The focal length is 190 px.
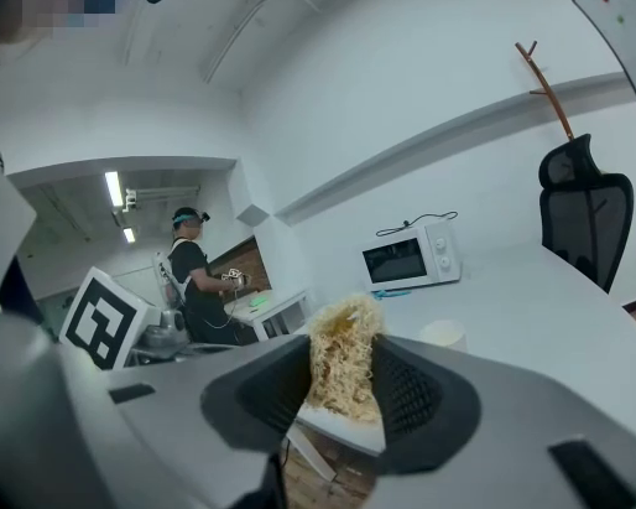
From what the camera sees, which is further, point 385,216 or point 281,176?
point 281,176

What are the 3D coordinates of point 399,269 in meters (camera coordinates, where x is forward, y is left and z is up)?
(0.747, -0.344, -0.066)

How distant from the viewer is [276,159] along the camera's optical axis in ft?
5.184

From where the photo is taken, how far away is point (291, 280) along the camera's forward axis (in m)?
1.780

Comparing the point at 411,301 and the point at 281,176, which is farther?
the point at 281,176

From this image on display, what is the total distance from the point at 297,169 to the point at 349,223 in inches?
24.59

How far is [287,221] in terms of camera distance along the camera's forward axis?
186.1 centimetres

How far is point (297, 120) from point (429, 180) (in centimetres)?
113.7

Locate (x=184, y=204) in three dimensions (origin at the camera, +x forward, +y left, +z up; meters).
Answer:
(4.078, 3.327, 1.175)

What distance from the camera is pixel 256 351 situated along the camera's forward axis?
0.082m

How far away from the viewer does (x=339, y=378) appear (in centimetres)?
9.9

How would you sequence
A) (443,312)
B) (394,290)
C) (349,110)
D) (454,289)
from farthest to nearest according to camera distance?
(349,110), (394,290), (454,289), (443,312)

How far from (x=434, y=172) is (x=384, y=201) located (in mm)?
376

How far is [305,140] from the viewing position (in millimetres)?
1325

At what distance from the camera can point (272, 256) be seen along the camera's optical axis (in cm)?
189.1

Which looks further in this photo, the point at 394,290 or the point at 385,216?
the point at 385,216

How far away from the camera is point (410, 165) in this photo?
99.6 centimetres

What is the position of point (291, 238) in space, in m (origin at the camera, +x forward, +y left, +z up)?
(1.853, 0.267, 0.159)

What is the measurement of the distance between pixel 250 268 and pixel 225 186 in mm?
1250

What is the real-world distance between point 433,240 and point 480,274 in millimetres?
246

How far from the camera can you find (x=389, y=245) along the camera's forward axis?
2.449 feet

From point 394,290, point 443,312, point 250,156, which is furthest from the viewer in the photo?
point 250,156

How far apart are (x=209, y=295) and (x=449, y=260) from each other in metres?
1.350
